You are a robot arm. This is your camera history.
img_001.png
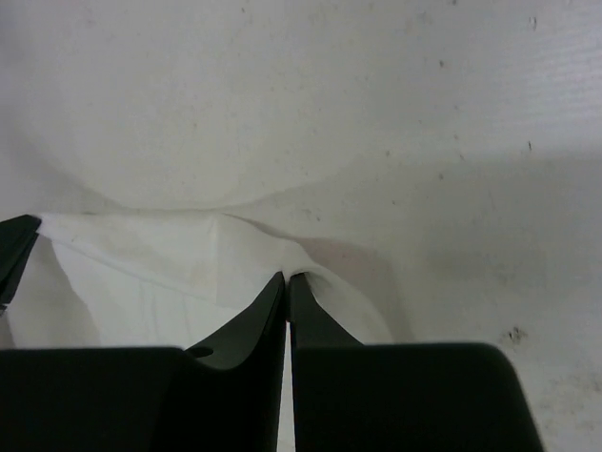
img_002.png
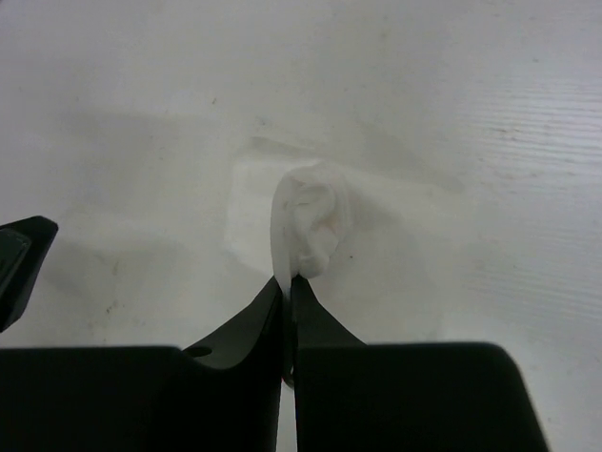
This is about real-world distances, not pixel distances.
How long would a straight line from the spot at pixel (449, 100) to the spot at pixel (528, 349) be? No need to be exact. 17 centimetres
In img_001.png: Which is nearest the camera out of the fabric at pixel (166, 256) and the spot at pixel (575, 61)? the spot at pixel (575, 61)
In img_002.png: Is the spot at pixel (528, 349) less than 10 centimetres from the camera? no
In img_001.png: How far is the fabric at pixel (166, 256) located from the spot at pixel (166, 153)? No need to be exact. 8 centimetres
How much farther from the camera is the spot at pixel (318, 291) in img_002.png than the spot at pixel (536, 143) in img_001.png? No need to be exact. 15 centimetres
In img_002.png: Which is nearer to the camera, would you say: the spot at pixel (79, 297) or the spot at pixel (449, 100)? the spot at pixel (449, 100)
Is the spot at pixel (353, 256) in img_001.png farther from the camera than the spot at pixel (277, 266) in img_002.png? yes
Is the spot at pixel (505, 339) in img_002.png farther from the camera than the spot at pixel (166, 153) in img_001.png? no
